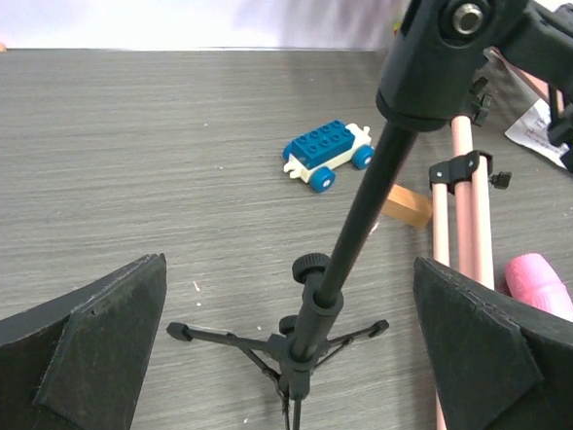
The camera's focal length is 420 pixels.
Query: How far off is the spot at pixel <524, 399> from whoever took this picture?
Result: 76mm
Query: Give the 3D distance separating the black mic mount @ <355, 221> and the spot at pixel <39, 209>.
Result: 359mm
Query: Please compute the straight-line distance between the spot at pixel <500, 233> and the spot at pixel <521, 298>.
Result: 92mm
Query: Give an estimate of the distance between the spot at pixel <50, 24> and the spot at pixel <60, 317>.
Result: 599mm
